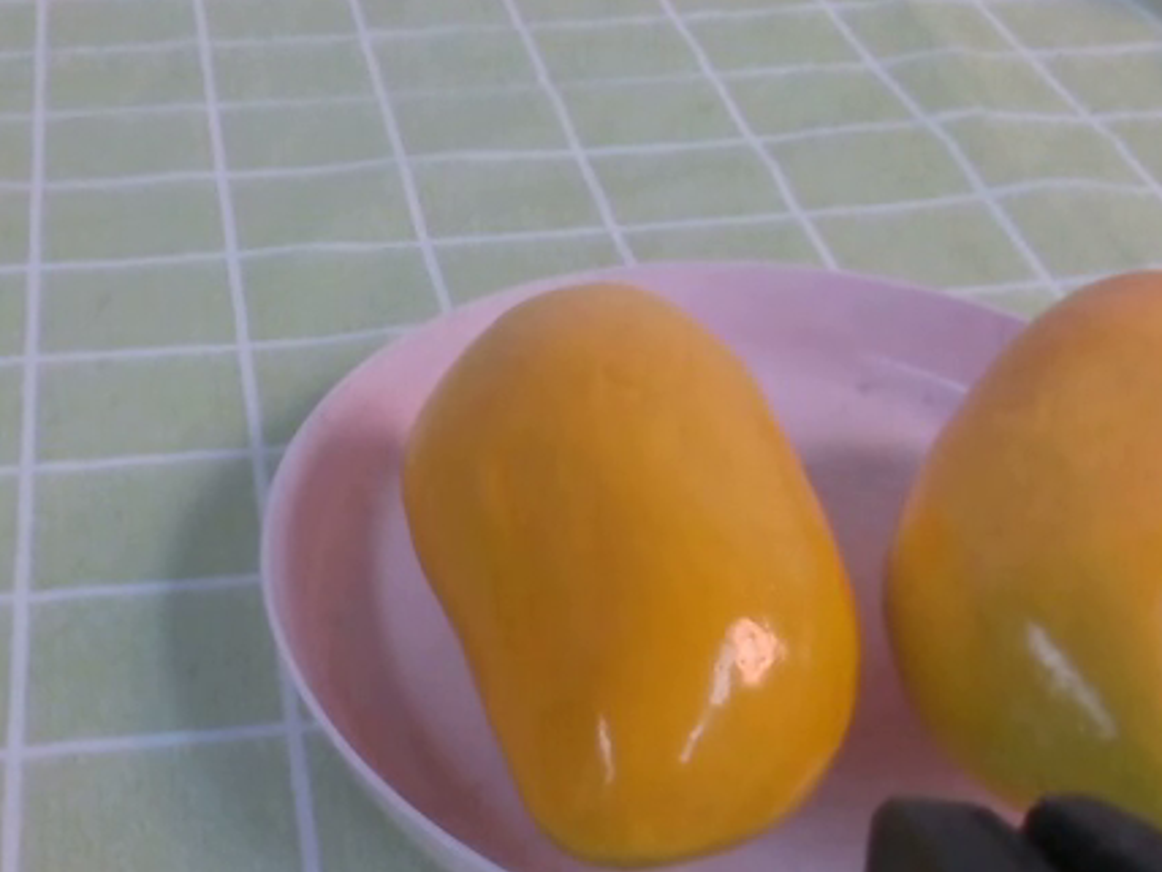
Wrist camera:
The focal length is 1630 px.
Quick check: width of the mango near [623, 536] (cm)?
6.1 centimeters

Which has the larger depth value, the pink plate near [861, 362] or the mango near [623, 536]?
the pink plate

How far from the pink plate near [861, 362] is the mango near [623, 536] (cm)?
14.5 centimeters

